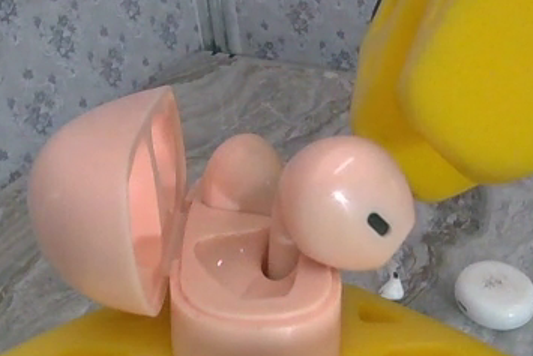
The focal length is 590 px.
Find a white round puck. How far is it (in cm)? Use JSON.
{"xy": [496, 293], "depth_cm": 37.0}
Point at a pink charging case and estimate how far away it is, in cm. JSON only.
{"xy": [249, 320], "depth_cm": 6.0}
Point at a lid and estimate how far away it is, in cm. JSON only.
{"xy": [102, 208], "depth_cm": 6.1}
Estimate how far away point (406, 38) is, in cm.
7.8
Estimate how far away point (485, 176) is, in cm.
6.2
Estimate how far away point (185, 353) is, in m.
0.064
